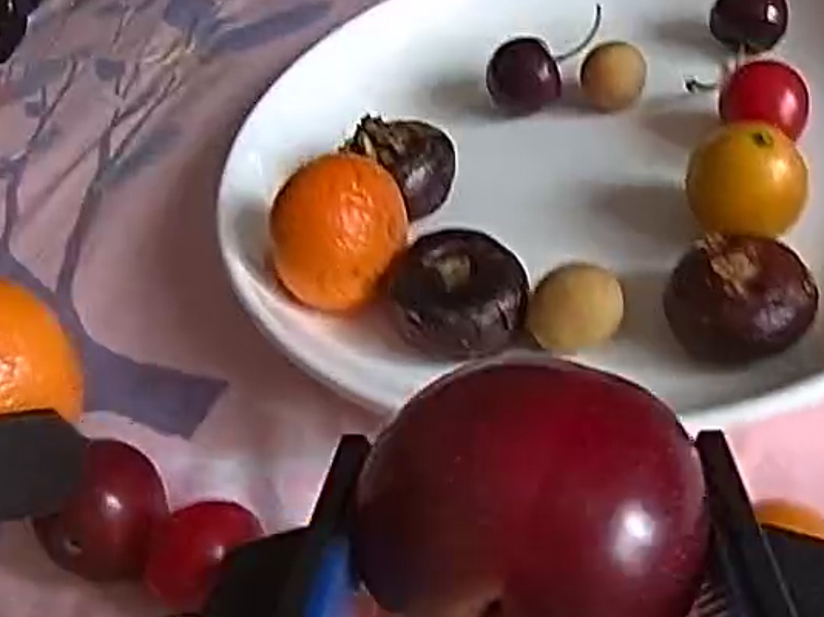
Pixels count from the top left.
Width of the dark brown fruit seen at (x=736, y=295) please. A grasp on the dark brown fruit seen at (x=736, y=295) requires a jaw opening of about 4.1cm.
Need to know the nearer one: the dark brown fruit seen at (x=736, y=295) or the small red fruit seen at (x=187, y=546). Of the dark brown fruit seen at (x=736, y=295) and the small red fruit seen at (x=187, y=546), nearest the camera position is the small red fruit.
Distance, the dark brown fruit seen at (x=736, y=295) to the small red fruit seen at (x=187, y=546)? The vector from the dark brown fruit seen at (x=736, y=295) to the small red fruit seen at (x=187, y=546) has a length of 15.2cm.
